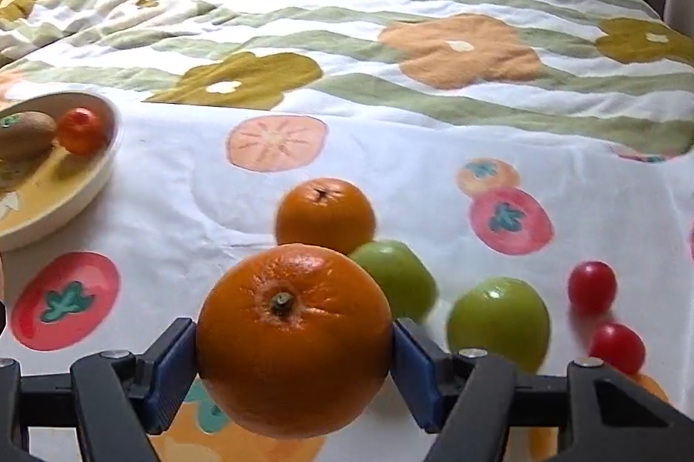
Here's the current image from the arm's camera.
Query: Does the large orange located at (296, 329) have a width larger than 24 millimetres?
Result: Yes.
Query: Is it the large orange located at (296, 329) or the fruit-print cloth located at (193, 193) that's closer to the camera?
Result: The large orange.
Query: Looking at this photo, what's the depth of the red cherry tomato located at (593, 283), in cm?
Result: Approximately 26.1 centimetres.
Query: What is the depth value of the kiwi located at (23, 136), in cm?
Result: Approximately 41.5 centimetres.
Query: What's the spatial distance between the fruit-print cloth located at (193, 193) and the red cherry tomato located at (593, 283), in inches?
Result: Approximately 10.8 inches.
